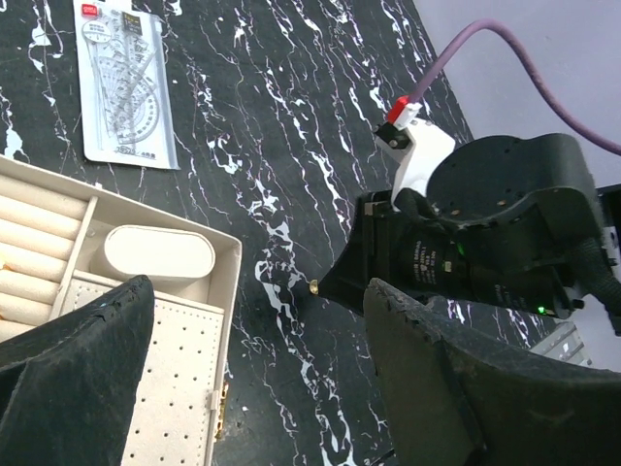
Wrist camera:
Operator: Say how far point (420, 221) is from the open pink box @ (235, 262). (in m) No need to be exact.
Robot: 0.14 m
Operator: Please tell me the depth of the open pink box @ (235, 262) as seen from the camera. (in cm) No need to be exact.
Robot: 29 cm
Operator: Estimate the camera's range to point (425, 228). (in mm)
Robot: 310 mm
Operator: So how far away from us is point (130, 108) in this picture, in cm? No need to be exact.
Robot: 37 cm
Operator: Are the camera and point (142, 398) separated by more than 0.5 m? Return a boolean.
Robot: False
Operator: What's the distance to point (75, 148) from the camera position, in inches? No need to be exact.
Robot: 13 in
